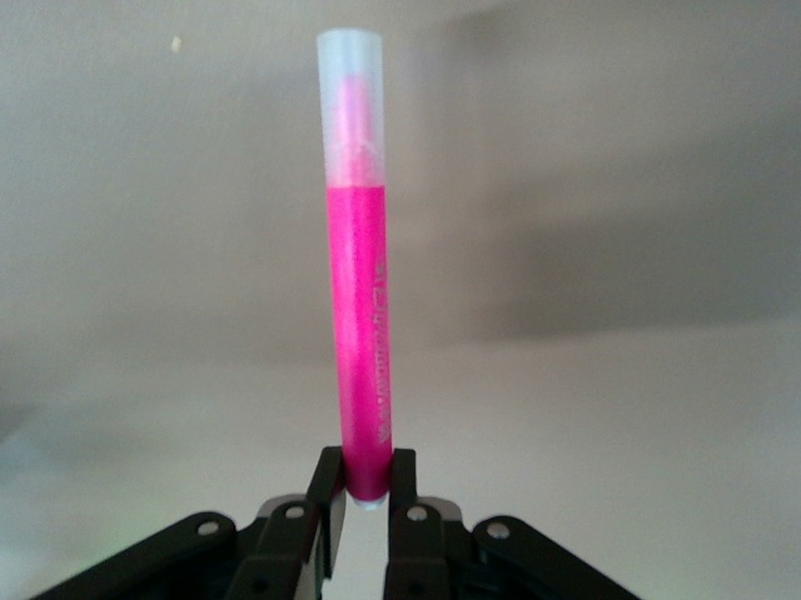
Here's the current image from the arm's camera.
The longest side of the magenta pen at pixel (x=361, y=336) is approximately 13 cm.
